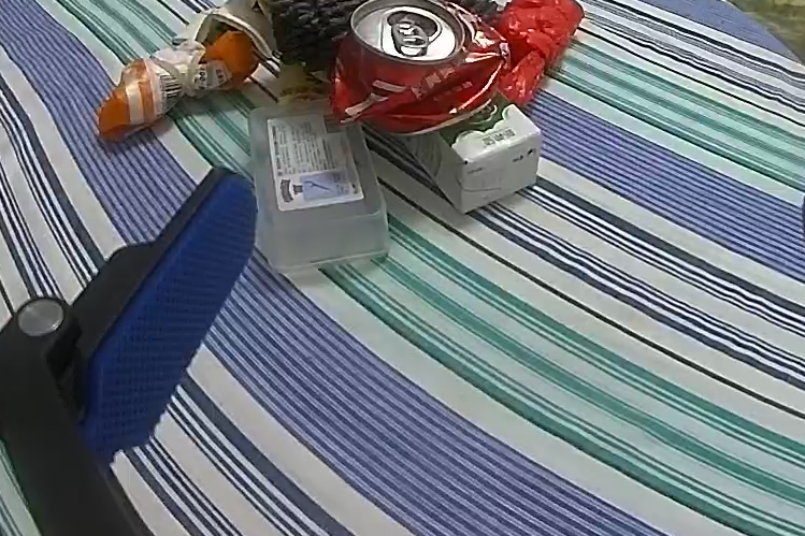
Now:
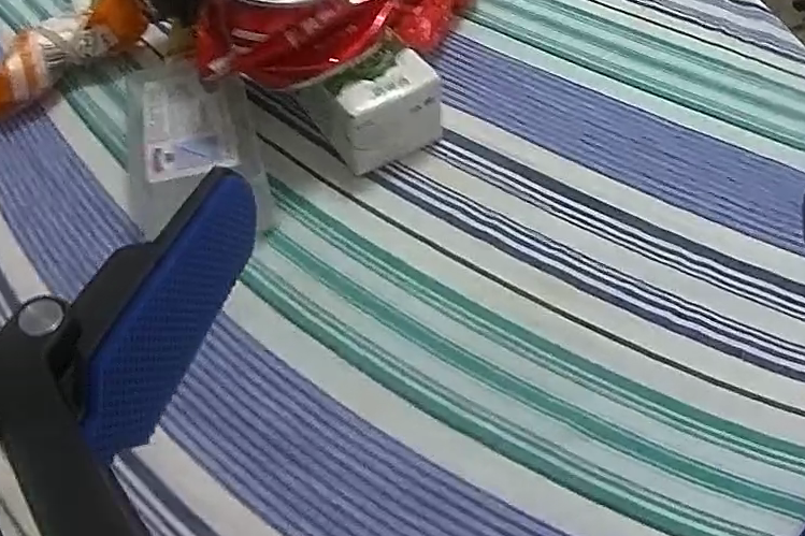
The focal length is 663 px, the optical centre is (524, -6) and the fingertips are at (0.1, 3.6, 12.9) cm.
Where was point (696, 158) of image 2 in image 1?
[753, 211]
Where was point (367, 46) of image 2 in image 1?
[480, 101]
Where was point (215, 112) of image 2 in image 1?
[339, 151]
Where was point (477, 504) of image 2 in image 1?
[564, 493]
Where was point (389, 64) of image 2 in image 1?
[497, 118]
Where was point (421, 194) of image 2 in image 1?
[518, 232]
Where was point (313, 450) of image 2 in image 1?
[422, 446]
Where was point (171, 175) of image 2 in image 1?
[300, 205]
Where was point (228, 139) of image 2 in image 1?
[351, 176]
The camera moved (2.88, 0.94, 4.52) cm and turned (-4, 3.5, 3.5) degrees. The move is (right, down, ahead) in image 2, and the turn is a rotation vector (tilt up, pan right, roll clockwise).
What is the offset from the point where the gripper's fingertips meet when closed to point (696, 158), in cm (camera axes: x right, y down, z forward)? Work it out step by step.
In image 1: (753, 211)
Lens distortion: too large to triangulate
Depth: about 30.8 cm
Right of the camera: about 8.4 cm
Down from the camera: about 8.0 cm
From the fingertips = (right, down, depth) - fingertips = (8.4, 8.0, 30.8) - (0.1, 3.6, 12.9) = (8.3, 4.4, 17.9) cm
Between the fingers? no
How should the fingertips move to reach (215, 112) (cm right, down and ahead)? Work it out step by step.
In image 1: (339, 151)
Lens distortion: too large to triangulate
Depth: about 26.3 cm
Right of the camera: about -13.5 cm
Down from the camera: about 5.1 cm
From the fingertips = (right, down, depth) - fingertips = (-13.5, 5.1, 26.3) - (0.1, 3.6, 12.9) = (-13.6, 1.5, 13.4) cm
Between the fingers? no
